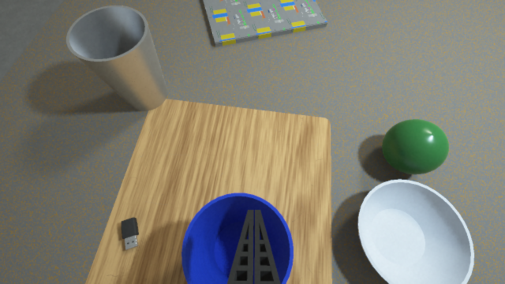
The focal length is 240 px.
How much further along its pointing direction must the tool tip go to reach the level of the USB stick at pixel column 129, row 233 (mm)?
about 65 mm

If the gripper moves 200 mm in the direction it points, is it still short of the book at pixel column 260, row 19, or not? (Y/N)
Y

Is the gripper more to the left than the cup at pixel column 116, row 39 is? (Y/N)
N

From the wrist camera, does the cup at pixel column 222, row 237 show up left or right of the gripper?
left

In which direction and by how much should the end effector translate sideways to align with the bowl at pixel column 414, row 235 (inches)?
7.3 in right

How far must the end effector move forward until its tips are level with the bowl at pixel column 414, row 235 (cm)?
about 7.3 cm

